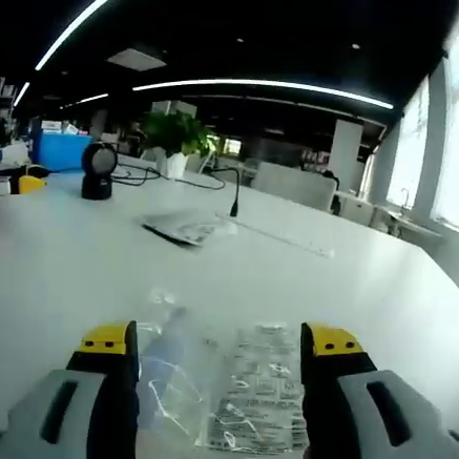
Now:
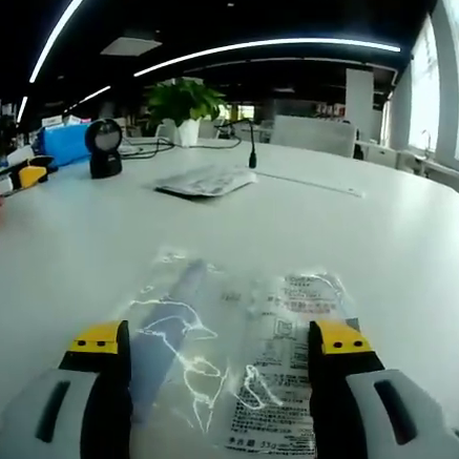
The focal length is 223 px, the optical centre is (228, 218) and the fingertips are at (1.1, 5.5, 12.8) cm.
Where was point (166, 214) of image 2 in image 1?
[151, 254]
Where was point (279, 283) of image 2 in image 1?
[251, 332]
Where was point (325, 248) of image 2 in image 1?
[291, 305]
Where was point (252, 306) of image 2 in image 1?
[227, 351]
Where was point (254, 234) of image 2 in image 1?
[231, 287]
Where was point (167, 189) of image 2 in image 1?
[154, 228]
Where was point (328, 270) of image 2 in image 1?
[295, 322]
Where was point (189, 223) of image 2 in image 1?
[172, 266]
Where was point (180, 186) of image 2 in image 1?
[166, 228]
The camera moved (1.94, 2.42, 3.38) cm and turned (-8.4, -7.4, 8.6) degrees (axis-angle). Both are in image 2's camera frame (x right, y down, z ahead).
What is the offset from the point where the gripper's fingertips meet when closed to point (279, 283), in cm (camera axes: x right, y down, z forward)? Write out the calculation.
In image 1: (251, 332)
Lens distortion: too large to triangulate
Depth by eye ≈ 16.3 cm
Right of the camera ≈ 3.9 cm
Down from the camera ≈ 5.0 cm
From the fingertips = (right, down, depth) - fingertips = (3.9, 5.0, 16.3) - (1.1, 5.5, 12.8) = (2.8, -0.5, 3.5) cm
Between the fingers? no
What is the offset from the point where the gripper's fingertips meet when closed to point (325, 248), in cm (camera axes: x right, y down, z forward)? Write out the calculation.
In image 1: (291, 305)
Lens distortion: too large to triangulate
Depth by eye ≈ 20.8 cm
Right of the camera ≈ 9.7 cm
Down from the camera ≈ 3.0 cm
From the fingertips = (right, down, depth) - fingertips = (9.7, 3.0, 20.8) - (1.1, 5.5, 12.8) = (8.6, -2.5, 8.0) cm
Between the fingers? no
